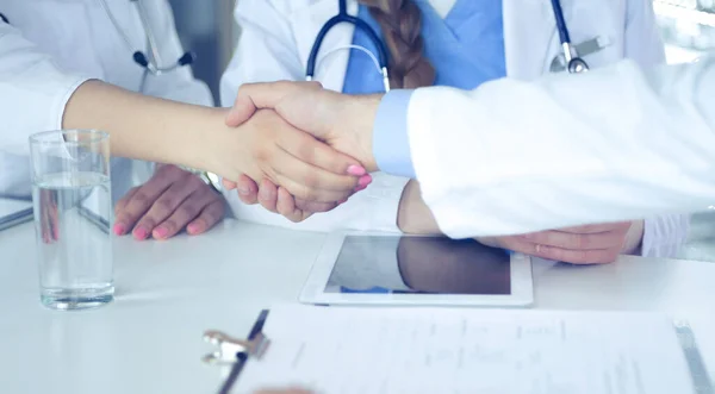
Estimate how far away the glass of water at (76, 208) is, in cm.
81.8
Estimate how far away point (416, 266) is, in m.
0.894
